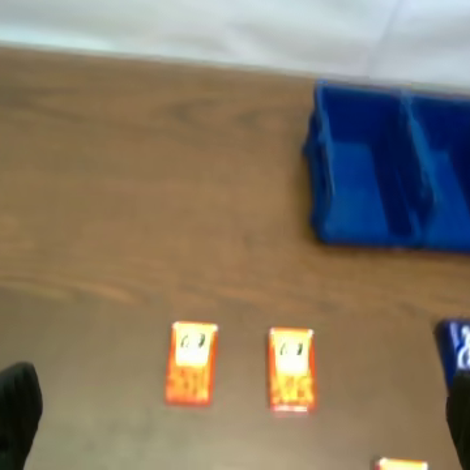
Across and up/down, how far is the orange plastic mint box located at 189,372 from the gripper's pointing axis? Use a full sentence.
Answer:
The alignment correction needed for the orange plastic mint box located at 189,372 in the gripper's frame is 4.9 cm to the left and 17.9 cm down.
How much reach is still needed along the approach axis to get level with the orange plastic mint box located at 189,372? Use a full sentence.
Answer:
Projected onto the approach axis, the distance from the fingertips to the orange plastic mint box located at 189,372 comes to 18.4 cm.
